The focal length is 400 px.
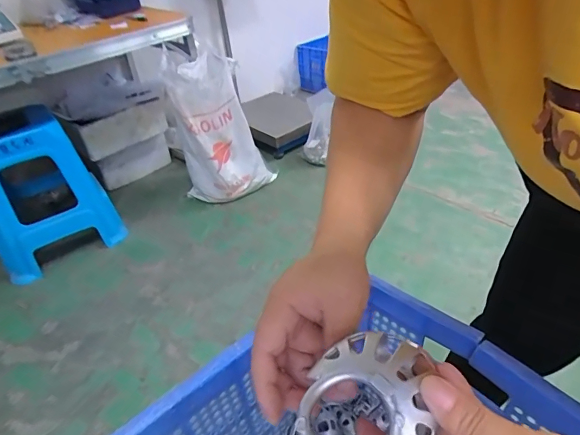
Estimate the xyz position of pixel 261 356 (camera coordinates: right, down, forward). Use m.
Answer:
(-0.018, 0.087, 0.249)

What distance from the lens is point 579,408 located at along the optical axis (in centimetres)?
34.2

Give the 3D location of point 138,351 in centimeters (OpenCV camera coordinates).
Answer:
(-43.2, 38.0, 112.5)

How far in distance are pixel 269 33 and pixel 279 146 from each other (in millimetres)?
610

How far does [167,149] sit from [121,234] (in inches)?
17.13

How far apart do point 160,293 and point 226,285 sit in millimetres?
221

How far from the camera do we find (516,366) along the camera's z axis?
0.385 meters

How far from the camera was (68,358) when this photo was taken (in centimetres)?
112.3

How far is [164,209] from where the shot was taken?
158.1cm

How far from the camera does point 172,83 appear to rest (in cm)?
117.9

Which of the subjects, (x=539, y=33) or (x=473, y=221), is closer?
(x=539, y=33)

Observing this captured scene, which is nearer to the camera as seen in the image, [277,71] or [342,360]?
[342,360]

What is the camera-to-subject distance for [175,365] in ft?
3.536

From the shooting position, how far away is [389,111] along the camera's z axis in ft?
1.087

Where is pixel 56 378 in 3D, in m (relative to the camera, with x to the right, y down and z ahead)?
(-0.639, 0.441, 1.081)

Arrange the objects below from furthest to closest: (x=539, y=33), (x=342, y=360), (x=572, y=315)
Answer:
(x=572, y=315) → (x=342, y=360) → (x=539, y=33)

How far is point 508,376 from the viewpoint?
0.386 m

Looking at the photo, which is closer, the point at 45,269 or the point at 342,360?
the point at 342,360

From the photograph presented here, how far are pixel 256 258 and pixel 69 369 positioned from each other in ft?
2.047

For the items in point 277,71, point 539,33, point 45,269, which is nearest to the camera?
point 539,33

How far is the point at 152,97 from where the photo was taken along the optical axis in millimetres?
1462

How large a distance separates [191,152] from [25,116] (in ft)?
1.637

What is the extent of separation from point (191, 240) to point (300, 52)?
1.235m
